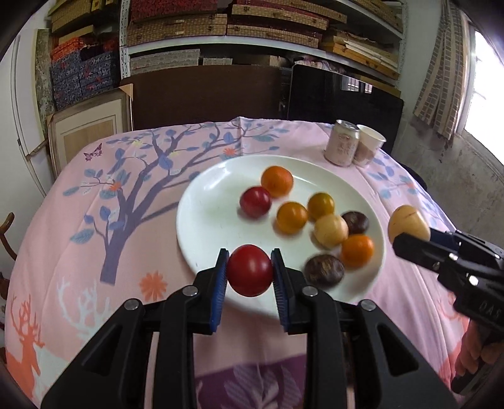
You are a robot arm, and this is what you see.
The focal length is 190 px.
Input: In the OpenGL convention, where the camera looks down the negative z axis, which object has a z value nearer to zero, the red tomato at <249, 270> or the orange fruit at <277, 179>?
Output: The red tomato
Input: Which is nearer to bumping into the bottom border of the picture: the red tomato at <249, 270> or the orange fruit at <277, 179>?
Output: The red tomato
Input: If the robot must leave behind whichever item appears nearer the bottom of the photo, which of the orange fruit at <277, 179> or the red tomato at <249, 270> does it take?
Output: The orange fruit
Input: If the orange fruit at <277, 179> and the red tomato at <249, 270> swapped places, would the orange fruit at <277, 179> look smaller to the camera afterward?
Output: No
